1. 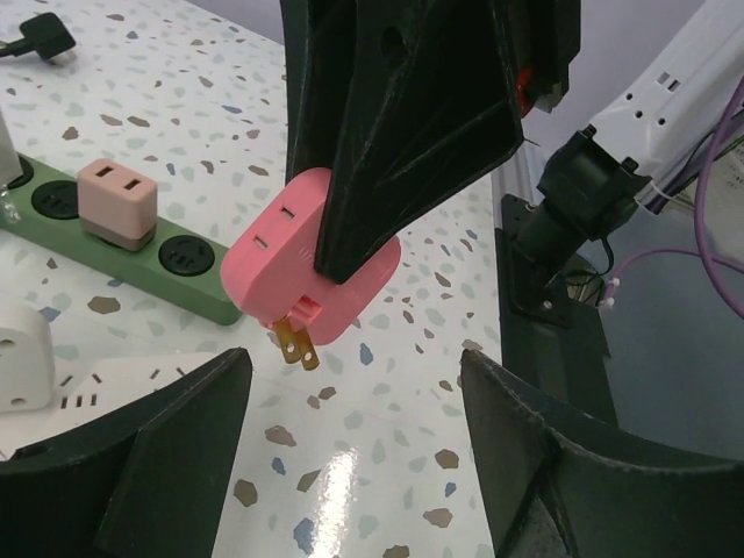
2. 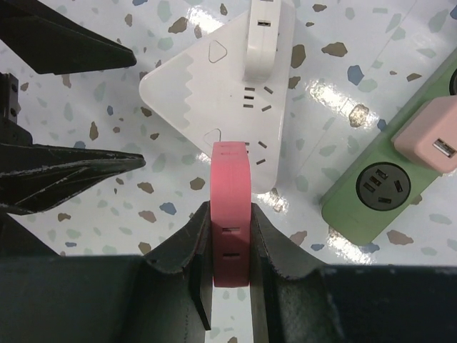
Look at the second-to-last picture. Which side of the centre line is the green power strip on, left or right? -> Left
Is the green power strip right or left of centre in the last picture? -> Right
